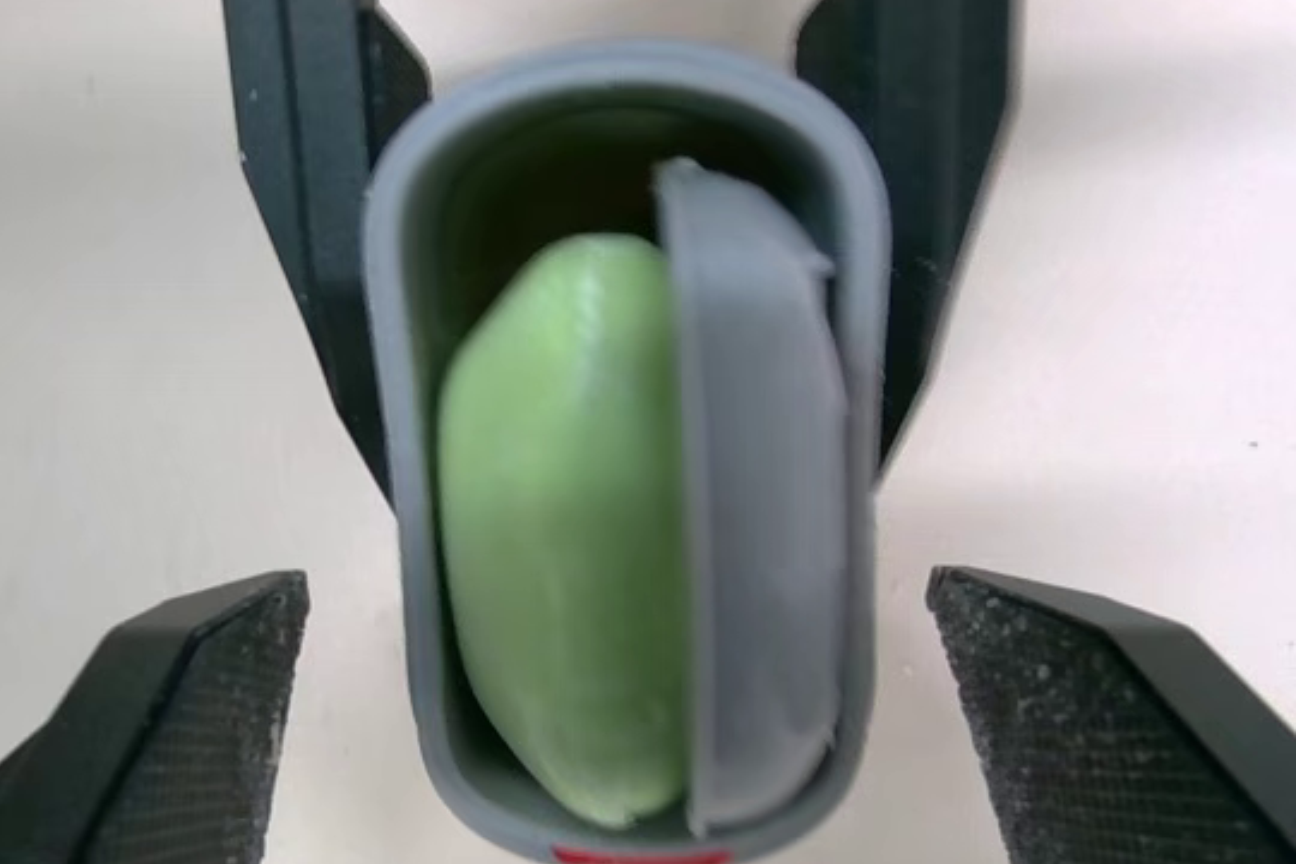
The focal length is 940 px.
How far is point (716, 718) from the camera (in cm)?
6.7
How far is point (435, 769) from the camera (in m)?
0.082
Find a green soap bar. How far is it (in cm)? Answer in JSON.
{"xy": [558, 411], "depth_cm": 6.3}
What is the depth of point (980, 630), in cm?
9.2
